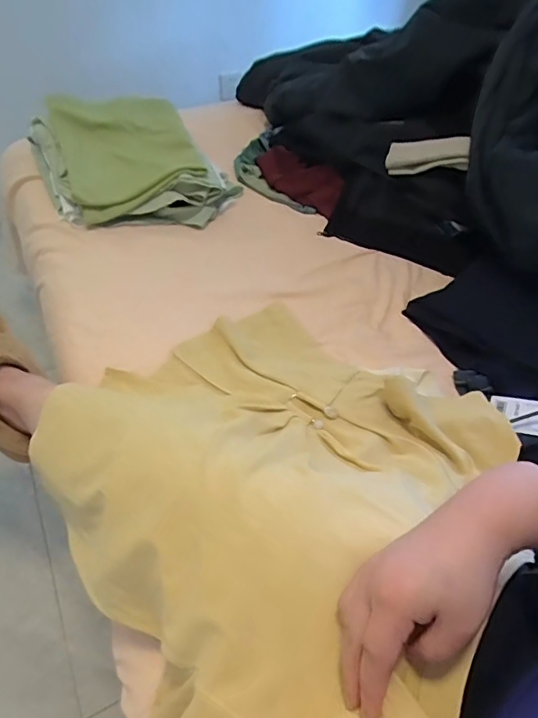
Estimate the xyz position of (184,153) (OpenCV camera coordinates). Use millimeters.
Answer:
(-161, -393, 916)

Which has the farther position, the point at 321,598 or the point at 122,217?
the point at 122,217

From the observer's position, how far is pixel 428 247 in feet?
2.896

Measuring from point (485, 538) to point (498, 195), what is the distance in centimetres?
62.4

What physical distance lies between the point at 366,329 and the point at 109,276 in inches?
17.76

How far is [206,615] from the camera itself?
0.382m

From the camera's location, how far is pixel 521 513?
31.3 centimetres

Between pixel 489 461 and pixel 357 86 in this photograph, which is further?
pixel 357 86

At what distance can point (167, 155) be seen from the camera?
93.8 centimetres

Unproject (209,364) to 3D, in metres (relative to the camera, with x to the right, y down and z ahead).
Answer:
(-0.086, 0.007, 0.701)

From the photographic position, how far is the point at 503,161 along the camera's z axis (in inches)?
28.28

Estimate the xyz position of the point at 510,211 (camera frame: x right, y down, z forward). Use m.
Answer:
(0.371, -0.226, 0.736)

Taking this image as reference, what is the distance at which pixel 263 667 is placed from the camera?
0.347 metres

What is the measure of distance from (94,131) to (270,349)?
0.651 meters

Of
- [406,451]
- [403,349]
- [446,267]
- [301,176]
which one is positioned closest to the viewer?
[406,451]

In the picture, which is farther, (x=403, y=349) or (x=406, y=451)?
(x=403, y=349)

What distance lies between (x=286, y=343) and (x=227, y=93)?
1.504 meters

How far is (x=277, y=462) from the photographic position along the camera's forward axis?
1.525ft

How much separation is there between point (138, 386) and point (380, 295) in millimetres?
428

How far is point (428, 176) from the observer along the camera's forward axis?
34.99 inches

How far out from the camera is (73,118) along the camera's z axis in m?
0.988

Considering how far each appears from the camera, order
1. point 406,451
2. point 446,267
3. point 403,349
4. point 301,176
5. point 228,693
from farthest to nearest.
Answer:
point 301,176
point 446,267
point 403,349
point 406,451
point 228,693

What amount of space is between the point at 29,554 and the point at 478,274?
3.352 ft
